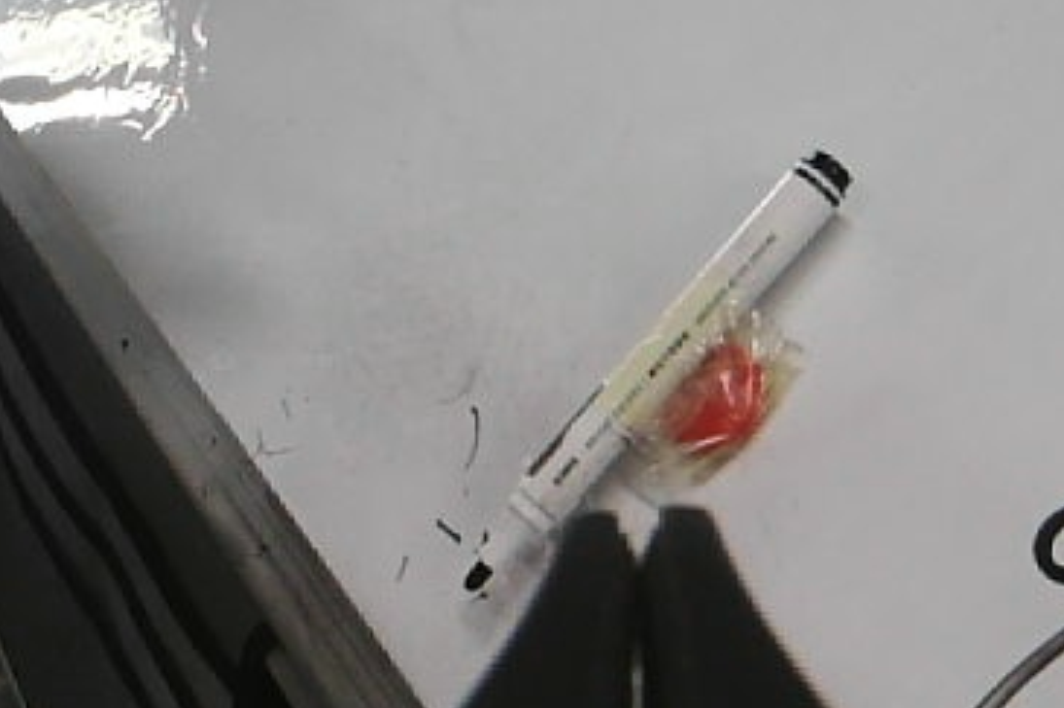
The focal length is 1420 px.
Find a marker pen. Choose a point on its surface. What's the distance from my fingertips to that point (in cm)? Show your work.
Where the fingertips would meet: pixel (655, 610), depth ≈ 11.7 cm
Marker pen: pixel (814, 187), depth ≈ 35.9 cm
Forward = object depth - fingertip depth = 35.9 - 11.7 = 24.2 cm
Right of the fingertips ≈ 4.2 cm
Down from the fingertips ≈ -4.1 cm
Distance = √(forward² + right² + down²) = √(24.2² + 4.2² + (-4.1)²) = 24.9 cm
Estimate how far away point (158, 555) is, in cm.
57.3
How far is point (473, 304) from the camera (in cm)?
41.2
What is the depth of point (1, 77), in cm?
59.4
